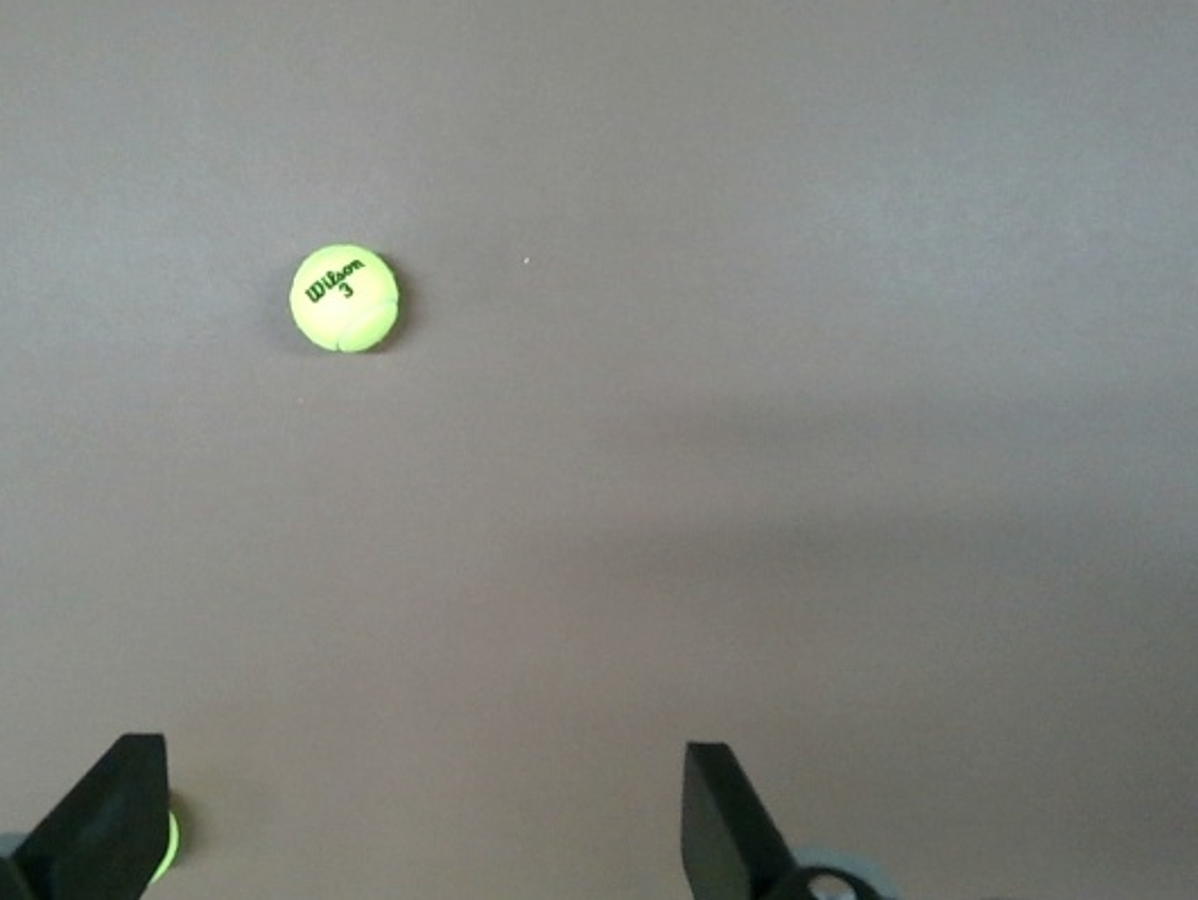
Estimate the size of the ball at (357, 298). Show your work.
Actual size ~ 6.8 cm
Opposite edges: (290, 298), (398, 298)
Size in the image = 398 - 290 = 108 px
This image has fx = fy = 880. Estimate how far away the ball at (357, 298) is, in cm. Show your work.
Distance = focal length * actual size / size in the image = 880 * 6.8 / 108 = 55.4 cm
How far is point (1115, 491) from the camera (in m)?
0.621
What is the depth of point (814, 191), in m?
0.589
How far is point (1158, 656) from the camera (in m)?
0.639
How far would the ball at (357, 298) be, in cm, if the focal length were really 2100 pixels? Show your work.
Distance = focal length * actual size / size in the image = 2100 * 6.8 / 108 = 132.2 cm
